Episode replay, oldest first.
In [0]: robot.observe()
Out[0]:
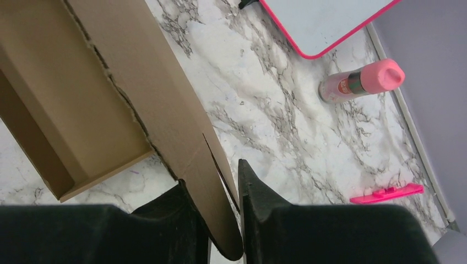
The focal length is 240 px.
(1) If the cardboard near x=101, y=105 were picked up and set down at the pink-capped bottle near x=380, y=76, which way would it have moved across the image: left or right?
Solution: Right
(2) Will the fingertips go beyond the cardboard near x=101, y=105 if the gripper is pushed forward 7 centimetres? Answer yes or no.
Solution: No
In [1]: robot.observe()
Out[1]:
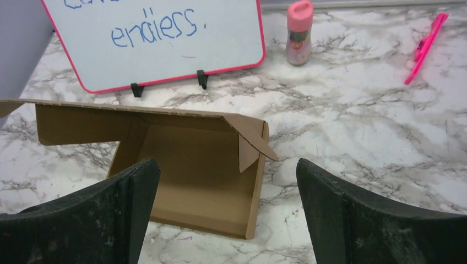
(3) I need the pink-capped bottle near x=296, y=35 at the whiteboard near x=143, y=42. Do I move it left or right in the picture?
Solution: Left
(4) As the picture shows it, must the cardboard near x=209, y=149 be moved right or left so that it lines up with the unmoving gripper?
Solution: Right
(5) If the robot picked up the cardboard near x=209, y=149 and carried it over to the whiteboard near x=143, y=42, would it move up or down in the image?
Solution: Up
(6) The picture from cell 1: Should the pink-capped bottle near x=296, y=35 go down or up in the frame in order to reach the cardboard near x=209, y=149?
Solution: Down
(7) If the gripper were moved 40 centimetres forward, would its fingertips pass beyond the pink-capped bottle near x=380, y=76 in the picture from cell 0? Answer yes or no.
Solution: Yes
